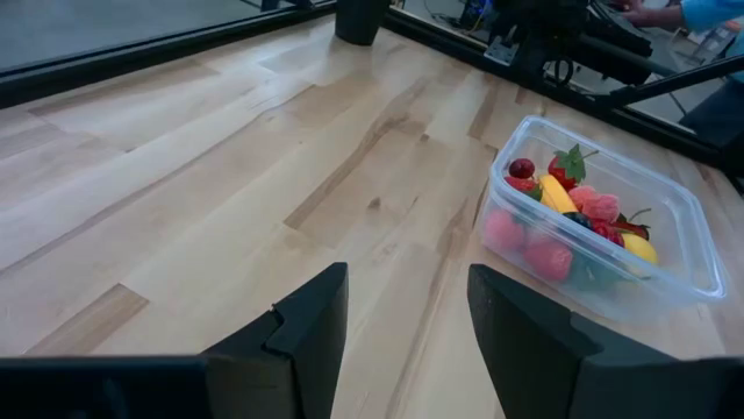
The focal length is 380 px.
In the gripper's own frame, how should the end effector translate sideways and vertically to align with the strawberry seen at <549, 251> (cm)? Shift 11.0 cm to the right and 5.8 cm down.
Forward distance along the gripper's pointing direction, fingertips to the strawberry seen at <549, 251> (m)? Approx. 0.139 m.
